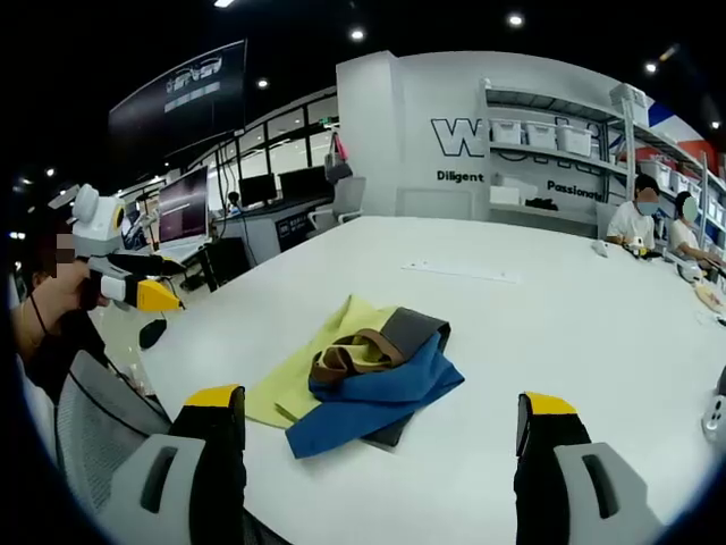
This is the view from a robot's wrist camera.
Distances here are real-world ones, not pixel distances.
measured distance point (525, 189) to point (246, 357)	245 centimeters
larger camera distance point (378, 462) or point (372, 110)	point (372, 110)
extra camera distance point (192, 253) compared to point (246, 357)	21 centimeters
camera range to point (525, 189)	184 centimeters
